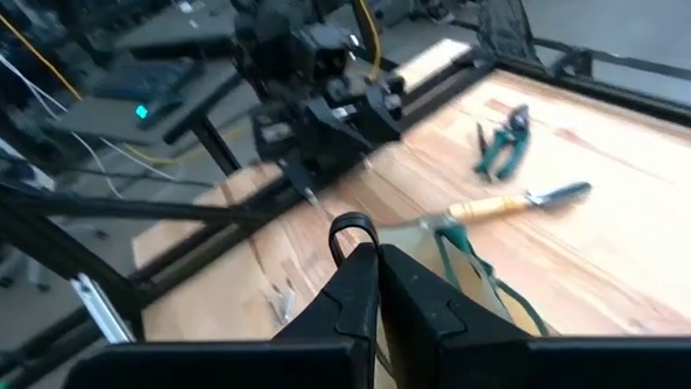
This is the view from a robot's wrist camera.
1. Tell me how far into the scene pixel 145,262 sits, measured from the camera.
The camera's distance to pixel 145,262 comes out to 639 mm.
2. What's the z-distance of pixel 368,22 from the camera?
Pixel 368,22 has a depth from the camera of 2381 mm.
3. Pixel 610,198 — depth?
The estimated depth of pixel 610,198 from the camera is 436 mm.
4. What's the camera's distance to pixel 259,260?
The camera sees pixel 259,260 at a depth of 562 mm.
